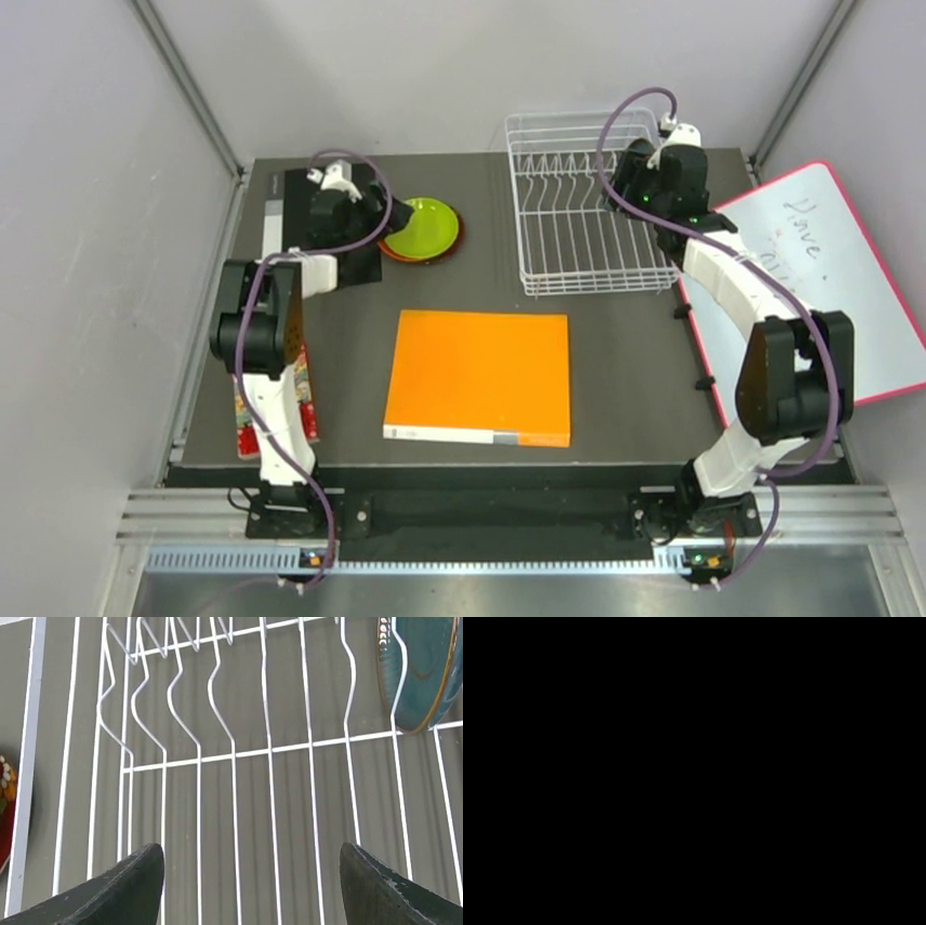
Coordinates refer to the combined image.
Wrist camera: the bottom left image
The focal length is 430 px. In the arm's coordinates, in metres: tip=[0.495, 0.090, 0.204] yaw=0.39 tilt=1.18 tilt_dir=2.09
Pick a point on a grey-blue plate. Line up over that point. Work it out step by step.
Grey-blue plate: pixel (435, 629)
Spot straight below the gripper: (325, 887)
Error right in the image ≈ 0.084 m
Error up in the image ≈ 0.144 m
Image right, in the arm's axes = (cos(yaw), sin(yaw)) = (cos(0.39), sin(0.39)) = (0.925, 0.380)
Image up, in the arm's axes = (-sin(yaw), cos(yaw)) = (-0.380, 0.925)
Move = error right · image right + error up · image up = 0.084 · (0.925, 0.380) + 0.144 · (-0.380, 0.925) = (0.023, 0.165) m
Goal = tip + move = (0.495, 0.090) + (0.023, 0.165) = (0.518, 0.255) m
Length of the move = √(0.023² + 0.165²) = 0.167 m
Lined up before moving (within 0.02 m)? 0.167 ≥ 0.02, so no
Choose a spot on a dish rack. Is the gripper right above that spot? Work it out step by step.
Dish rack: pixel (269, 751)
Spot straight below the gripper: (325, 887)
Error right in the image ≈ -0.040 m
Error up in the image ≈ 0.108 m
Image right, in the arm's axes = (cos(yaw), sin(yaw)) = (cos(0.39), sin(0.39)) = (0.925, 0.380)
Image up, in the arm's axes = (-sin(yaw), cos(yaw)) = (-0.380, 0.925)
Move = error right · image right + error up · image up = -0.040 · (0.925, 0.380) + 0.108 · (-0.380, 0.925) = (-0.078, 0.085) m
Goal = tip + move = (0.495, 0.090) + (-0.078, 0.085) = (0.417, 0.175) m
Length of the move = √((-0.078)² + 0.085²) = 0.115 m
Lined up (within 0.02 m)? 0.115 ≥ 0.02, so no
